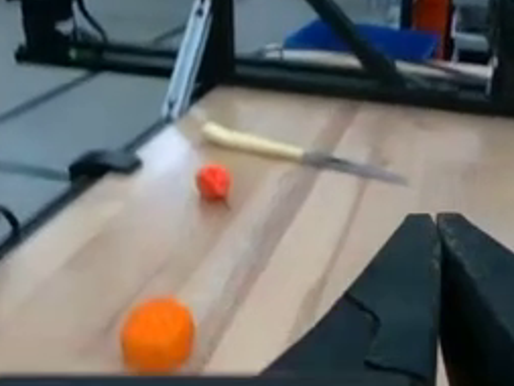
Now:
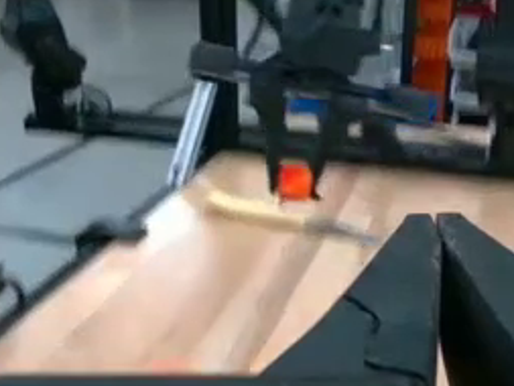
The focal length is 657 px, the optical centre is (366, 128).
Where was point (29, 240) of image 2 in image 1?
[28, 175]
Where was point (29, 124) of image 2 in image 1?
[21, 57]
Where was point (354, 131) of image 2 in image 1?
[353, 63]
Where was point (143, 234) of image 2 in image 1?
[137, 165]
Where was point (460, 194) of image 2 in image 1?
[460, 127]
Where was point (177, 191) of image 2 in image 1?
[172, 123]
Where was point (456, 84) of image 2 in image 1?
[457, 22]
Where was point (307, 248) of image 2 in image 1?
[305, 179]
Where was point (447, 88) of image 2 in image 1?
[448, 26]
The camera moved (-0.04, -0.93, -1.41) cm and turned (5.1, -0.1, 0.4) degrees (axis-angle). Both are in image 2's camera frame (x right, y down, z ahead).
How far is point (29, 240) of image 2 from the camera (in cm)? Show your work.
Match in image 1: (28, 175)
Lens distortion: small
Without the rotation = (28, 175) rotated by (-5.1, 0.1, -0.4) degrees = (26, 237)
Parallax in x = 26 - 29 = -3 px, too small to triangulate
Depth: about 224.8 cm
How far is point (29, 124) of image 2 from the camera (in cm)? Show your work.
Match in image 1: (21, 57)
Lens distortion: small
Without the rotation = (21, 57) rotated by (-5.1, 0.1, -0.4) degrees = (24, 118)
Parallax in y = 118 - 124 = -6 px, too small to triangulate
Depth: about 87.4 cm
